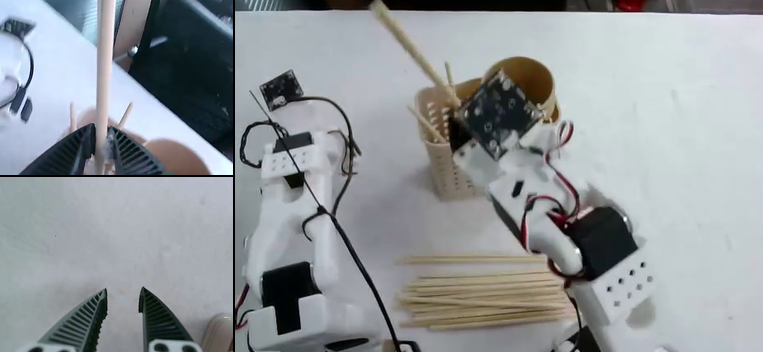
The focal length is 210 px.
Query: For this image, determine the depth of the spot at <42, 79>. [cm] Number only.
Result: 45.6
Query: The spot at <71, 14>: how much farther than the spot at <92, 78>? [cm] Number only.
Result: 59.8
Query: Say the depth of the spot at <41, 52>. [cm] Number only.
Result: 50.8
Query: the spot at <153, 163> further than 14cm from cam
Result: no
Query: depth of the spot at <50, 137>
[cm] Number only.
Result: 37.2
Query: How much distance lies between the spot at <39, 81> and the spot at <50, 137>, point to point? [cm] Number only.
Result: 13.5
